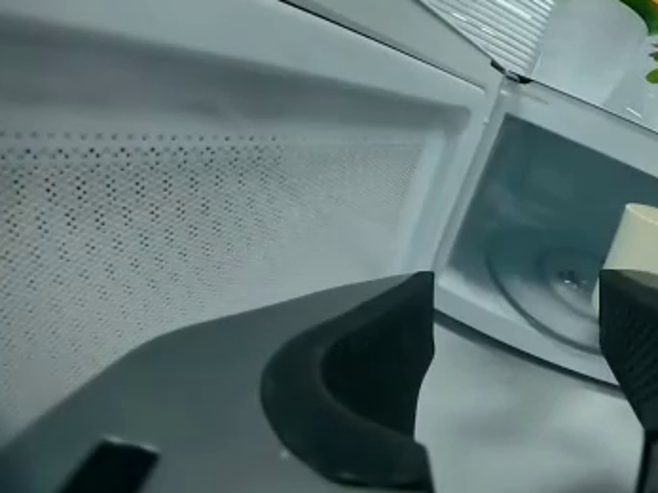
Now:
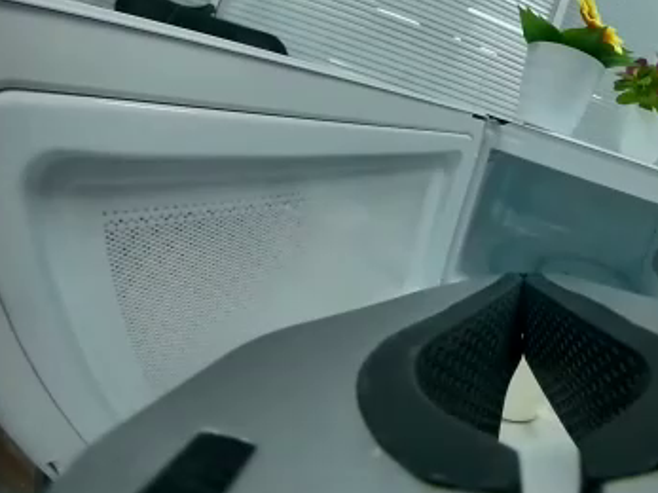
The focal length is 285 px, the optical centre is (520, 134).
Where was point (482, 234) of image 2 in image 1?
[479, 222]
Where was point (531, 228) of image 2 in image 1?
[534, 219]
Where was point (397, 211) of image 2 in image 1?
[376, 183]
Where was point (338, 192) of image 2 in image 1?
[276, 138]
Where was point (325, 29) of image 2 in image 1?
out of view
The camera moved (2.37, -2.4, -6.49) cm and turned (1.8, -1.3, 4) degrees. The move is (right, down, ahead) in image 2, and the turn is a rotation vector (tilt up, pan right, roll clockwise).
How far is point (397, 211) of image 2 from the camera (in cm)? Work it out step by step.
In image 1: (376, 183)
Lens distortion: too large to triangulate
Estimated depth ~ 20.9 cm
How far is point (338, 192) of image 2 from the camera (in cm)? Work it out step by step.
In image 1: (276, 138)
Lens distortion: too large to triangulate
Estimated depth ~ 14.7 cm
